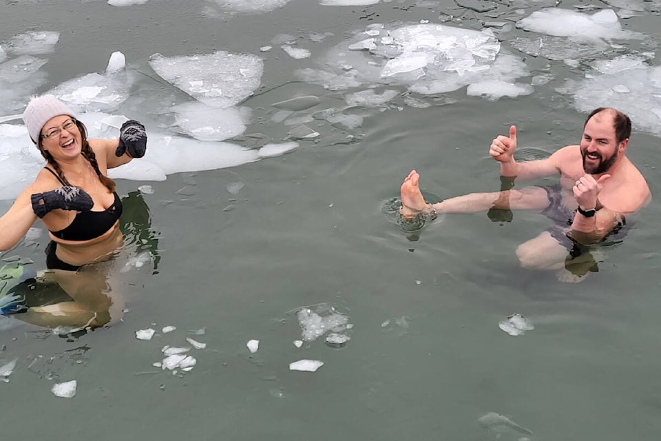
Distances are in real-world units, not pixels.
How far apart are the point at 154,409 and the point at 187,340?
0.47 m

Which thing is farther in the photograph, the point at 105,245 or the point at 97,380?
the point at 105,245

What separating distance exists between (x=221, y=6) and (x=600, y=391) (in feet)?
19.3

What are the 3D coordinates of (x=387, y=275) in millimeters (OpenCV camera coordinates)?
(345, 337, 4098)

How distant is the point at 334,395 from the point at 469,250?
141 centimetres

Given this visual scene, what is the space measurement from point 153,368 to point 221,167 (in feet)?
6.23

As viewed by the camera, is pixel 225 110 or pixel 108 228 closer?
pixel 108 228

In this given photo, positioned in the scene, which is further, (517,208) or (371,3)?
(371,3)

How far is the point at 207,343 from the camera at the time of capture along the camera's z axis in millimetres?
3725

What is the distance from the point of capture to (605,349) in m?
3.56

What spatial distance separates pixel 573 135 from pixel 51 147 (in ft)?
12.1

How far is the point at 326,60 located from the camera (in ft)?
20.8

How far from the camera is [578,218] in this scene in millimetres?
3941

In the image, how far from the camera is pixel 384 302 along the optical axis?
12.9ft

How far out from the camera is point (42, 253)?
14.3 feet

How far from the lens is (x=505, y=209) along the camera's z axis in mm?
4543

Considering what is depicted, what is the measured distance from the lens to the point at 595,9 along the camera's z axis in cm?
689

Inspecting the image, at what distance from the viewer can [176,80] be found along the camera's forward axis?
20.1ft

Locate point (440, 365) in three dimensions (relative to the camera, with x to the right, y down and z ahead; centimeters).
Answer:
(57, 76, 352)

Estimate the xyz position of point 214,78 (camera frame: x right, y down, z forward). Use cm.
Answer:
(-106, -129, 613)

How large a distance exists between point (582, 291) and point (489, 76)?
261 centimetres

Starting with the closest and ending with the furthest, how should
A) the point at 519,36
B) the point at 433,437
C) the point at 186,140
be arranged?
the point at 433,437, the point at 186,140, the point at 519,36

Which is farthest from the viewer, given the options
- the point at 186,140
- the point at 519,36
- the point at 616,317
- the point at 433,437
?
the point at 519,36
